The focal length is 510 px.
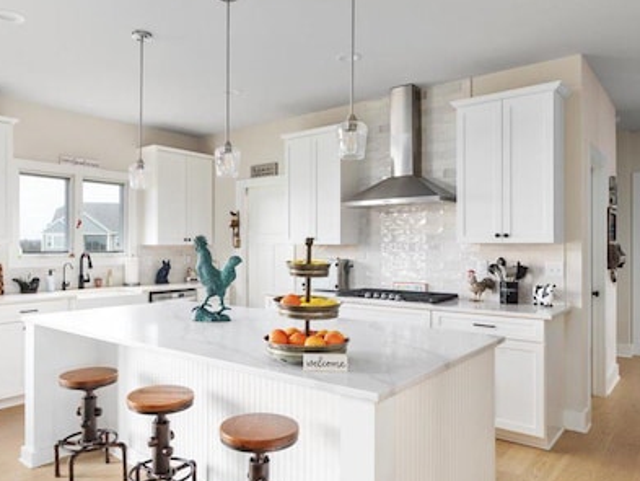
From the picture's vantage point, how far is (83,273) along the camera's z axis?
527 cm

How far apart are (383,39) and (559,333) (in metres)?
2.46

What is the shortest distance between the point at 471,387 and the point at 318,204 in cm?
312

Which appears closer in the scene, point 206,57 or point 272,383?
point 272,383

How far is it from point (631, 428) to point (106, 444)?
3812 mm

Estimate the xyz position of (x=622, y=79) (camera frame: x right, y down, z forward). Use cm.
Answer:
(250, -134, 454)

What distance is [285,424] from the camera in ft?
6.77

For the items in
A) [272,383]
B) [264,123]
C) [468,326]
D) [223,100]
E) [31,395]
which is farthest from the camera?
[264,123]

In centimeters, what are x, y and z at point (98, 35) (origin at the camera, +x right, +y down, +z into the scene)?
(-150, -139, 336)

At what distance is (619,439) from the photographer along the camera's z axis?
384cm

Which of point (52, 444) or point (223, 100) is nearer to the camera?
point (52, 444)

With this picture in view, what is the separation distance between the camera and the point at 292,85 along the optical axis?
4.59 metres

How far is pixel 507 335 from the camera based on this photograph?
12.0 feet

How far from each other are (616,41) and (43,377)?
441 centimetres

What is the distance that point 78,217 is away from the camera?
524 cm

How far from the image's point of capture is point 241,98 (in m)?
4.96

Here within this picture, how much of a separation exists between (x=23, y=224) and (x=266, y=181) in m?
2.61

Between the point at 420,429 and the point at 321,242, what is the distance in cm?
328

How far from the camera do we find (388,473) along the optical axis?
1622 millimetres

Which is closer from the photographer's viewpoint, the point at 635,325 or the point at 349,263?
the point at 349,263

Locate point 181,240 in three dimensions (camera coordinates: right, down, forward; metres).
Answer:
(-1.66, 0.00, 5.95)

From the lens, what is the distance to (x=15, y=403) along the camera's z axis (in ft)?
13.8

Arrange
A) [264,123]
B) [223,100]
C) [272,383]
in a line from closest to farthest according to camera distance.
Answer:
[272,383], [223,100], [264,123]
